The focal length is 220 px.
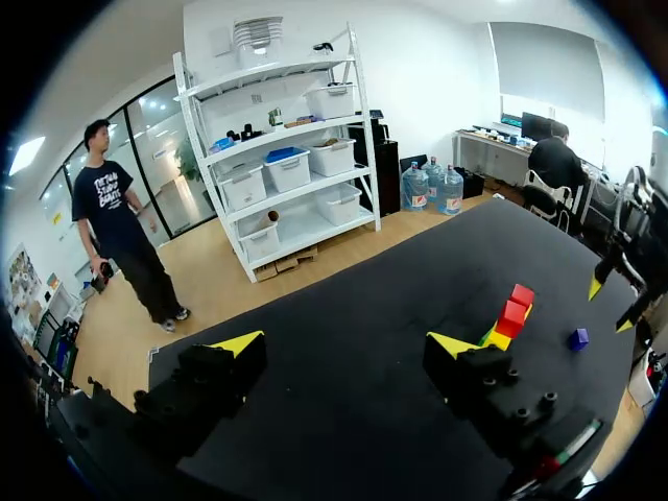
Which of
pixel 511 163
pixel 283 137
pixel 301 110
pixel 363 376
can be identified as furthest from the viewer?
pixel 511 163

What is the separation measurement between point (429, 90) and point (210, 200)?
3101 millimetres

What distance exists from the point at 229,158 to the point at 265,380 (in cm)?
169.3

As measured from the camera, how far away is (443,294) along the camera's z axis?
14.90 inches

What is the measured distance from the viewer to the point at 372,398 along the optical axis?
256 millimetres

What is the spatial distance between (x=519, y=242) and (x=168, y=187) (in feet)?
11.322

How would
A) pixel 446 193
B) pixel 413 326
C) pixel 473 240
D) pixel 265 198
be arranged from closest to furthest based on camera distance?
pixel 413 326 → pixel 473 240 → pixel 265 198 → pixel 446 193

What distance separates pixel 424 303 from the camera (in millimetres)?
373

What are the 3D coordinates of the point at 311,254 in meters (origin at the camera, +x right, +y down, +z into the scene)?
(-0.250, -0.007, 1.693)

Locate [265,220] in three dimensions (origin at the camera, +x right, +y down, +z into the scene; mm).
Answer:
(-536, -235, 1428)

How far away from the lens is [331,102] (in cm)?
115.6

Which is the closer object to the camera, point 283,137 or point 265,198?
point 283,137

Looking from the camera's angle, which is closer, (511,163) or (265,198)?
(265,198)

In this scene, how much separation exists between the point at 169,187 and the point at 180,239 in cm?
76.2

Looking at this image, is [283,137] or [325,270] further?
[325,270]

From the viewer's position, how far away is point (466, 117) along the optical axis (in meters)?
2.053

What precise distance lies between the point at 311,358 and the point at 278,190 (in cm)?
127.4

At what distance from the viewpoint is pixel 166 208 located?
230.3 centimetres

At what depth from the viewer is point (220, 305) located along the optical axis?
146.5cm

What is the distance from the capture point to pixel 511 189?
89.81 inches

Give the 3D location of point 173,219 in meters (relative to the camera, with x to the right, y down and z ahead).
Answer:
(-2.451, -0.510, 2.443)

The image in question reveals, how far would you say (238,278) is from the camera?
1680 millimetres

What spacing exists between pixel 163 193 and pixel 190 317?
200.6 centimetres
